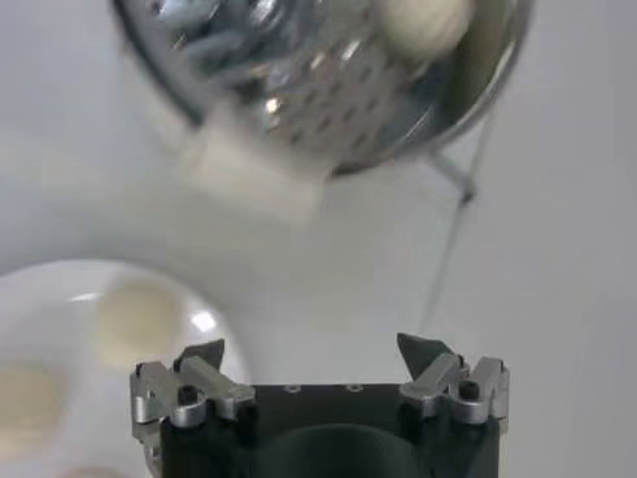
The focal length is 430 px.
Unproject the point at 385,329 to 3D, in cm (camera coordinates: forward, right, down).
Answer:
(53.4, 8.2, 11.1)

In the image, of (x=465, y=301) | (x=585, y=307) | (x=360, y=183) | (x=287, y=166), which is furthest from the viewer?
(x=585, y=307)

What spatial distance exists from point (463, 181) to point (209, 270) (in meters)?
0.35

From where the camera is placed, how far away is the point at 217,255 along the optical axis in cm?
44.5

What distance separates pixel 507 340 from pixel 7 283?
602 mm

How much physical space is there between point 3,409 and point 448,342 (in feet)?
1.62

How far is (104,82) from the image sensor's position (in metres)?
0.40

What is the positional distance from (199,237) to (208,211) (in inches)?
1.12

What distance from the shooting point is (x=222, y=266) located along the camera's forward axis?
0.45m

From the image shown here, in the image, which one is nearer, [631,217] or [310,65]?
[310,65]

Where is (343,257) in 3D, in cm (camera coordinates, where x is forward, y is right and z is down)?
(50.7, 2.8, 2.2)

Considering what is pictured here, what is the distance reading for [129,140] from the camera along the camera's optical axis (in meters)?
0.41

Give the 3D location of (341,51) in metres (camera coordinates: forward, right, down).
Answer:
(0.340, 0.018, -0.147)

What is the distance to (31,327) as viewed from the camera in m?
0.37

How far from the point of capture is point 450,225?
0.57 m

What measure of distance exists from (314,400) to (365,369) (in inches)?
15.14

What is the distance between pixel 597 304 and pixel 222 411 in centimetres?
71.1

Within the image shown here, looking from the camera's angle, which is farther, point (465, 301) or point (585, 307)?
point (585, 307)

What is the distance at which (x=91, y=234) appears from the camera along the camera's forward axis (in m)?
0.39

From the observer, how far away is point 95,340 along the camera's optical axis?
0.39 metres

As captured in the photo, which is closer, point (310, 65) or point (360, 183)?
point (310, 65)

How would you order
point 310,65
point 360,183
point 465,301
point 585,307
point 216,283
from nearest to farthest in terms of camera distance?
point 310,65, point 216,283, point 360,183, point 465,301, point 585,307

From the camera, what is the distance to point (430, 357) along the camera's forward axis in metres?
0.19
